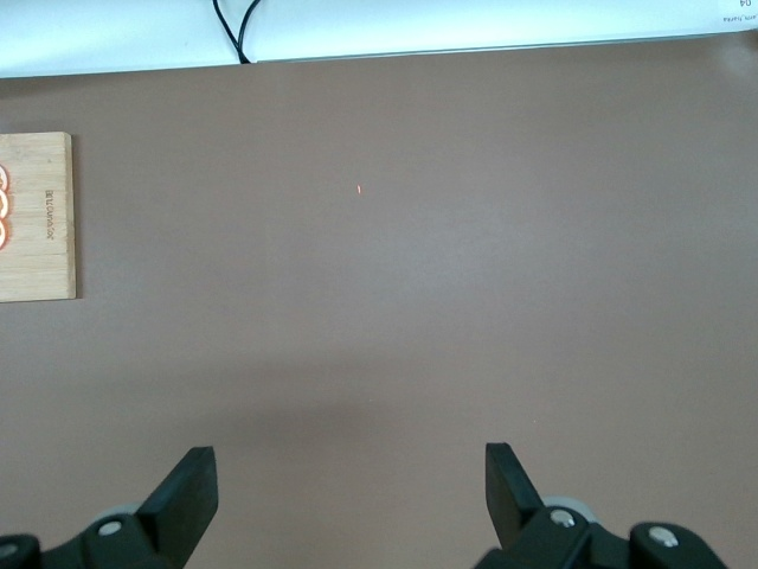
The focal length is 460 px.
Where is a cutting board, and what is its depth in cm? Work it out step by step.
Location: (36, 213)
Edge pixels: (38, 133), (38, 300)
Size in the image = 300 − 133 = 167 px
Physical size ≈ 23.7 cm
Depth = focal length × physical size ÷ size in the image = 460 × 23.7 ÷ 167 = 65.3 cm
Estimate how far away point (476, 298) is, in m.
0.65
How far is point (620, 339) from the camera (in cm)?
64.9
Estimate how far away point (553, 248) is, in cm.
65.3
